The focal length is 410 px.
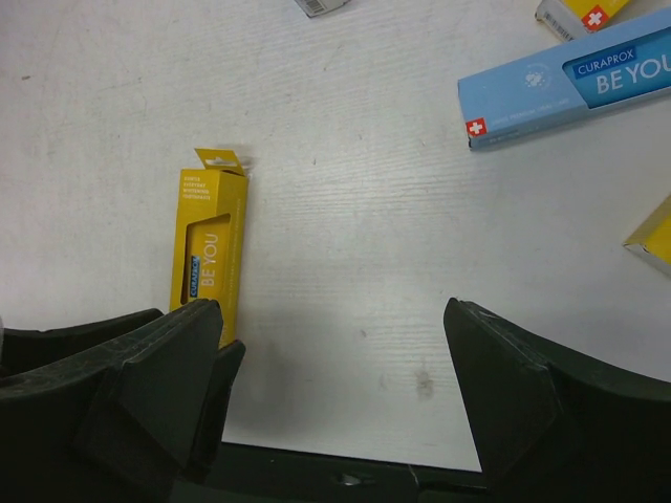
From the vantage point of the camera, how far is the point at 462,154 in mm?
273

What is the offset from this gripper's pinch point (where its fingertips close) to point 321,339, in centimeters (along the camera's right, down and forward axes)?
(-0.6, 4.8, 16.1)

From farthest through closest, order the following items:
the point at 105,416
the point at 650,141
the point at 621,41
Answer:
the point at 650,141
the point at 621,41
the point at 105,416

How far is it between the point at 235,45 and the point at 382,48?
0.121m

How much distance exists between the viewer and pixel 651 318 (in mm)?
241

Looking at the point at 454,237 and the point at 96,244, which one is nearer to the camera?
the point at 454,237

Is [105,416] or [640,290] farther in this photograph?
[640,290]

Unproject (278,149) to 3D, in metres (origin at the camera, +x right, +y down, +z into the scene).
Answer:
(-0.042, -0.078, 0.318)

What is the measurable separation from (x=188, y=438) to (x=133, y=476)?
34 millimetres

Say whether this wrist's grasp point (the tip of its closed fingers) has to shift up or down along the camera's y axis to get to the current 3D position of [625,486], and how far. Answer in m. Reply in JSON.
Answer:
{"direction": "down", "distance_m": 0.017}

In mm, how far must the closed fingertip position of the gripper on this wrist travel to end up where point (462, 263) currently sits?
155

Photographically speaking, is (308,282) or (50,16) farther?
(50,16)

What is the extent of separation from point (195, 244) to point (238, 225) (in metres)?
0.035

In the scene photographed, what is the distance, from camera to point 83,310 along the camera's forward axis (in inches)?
15.36

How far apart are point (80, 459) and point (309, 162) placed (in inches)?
10.26

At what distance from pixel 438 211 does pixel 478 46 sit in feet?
0.362

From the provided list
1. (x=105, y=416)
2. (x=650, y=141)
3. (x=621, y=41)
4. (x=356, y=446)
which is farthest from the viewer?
(x=356, y=446)

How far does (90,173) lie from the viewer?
383 mm

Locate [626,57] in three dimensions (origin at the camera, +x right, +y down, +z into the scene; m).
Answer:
(0.157, -0.104, 0.219)

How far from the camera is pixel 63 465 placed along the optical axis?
6.7cm

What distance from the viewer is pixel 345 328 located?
304 millimetres

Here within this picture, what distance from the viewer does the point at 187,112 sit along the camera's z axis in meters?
0.345

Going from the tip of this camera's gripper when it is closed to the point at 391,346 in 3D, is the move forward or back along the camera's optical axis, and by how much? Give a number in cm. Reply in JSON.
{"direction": "forward", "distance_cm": 14.3}

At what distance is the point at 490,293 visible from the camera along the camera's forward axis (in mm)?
270

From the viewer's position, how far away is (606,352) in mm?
249

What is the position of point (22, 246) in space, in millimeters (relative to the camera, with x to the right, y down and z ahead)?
(-317, -3, 417)

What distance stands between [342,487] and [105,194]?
0.324 metres
